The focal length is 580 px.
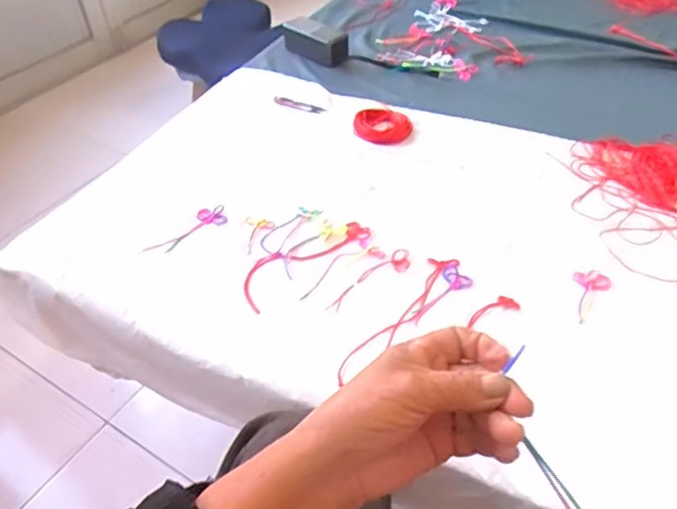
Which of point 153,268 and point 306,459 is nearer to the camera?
point 306,459

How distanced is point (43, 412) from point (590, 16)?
1.34 metres

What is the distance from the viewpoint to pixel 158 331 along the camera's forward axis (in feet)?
2.16

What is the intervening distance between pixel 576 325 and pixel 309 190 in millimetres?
389

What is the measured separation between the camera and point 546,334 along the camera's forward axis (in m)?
0.63

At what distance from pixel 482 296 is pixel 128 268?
17.01 inches

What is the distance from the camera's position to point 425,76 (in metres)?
1.06

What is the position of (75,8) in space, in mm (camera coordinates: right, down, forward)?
(-970, -907, 2146)

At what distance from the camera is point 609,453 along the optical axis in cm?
53.3

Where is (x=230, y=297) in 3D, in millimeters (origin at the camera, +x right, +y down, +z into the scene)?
(-127, 50, 688)

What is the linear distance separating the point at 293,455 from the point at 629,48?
42.99 inches

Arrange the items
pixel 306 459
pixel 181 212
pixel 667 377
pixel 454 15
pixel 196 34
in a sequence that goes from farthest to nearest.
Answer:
pixel 196 34
pixel 454 15
pixel 181 212
pixel 667 377
pixel 306 459

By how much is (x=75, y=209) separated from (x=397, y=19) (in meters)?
0.82

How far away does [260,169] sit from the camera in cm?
86.2

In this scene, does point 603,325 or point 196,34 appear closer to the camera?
point 603,325

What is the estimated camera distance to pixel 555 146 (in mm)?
874

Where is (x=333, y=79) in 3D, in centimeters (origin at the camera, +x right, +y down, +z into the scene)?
(-0.8, -32.2, 107.3)

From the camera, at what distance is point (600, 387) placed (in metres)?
0.58

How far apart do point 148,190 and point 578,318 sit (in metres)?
0.58

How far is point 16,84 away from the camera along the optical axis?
2.00m

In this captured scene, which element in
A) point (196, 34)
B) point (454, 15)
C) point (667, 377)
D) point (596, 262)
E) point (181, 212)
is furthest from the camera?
point (196, 34)

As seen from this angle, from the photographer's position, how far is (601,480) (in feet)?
1.69

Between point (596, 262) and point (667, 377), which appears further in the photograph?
point (596, 262)
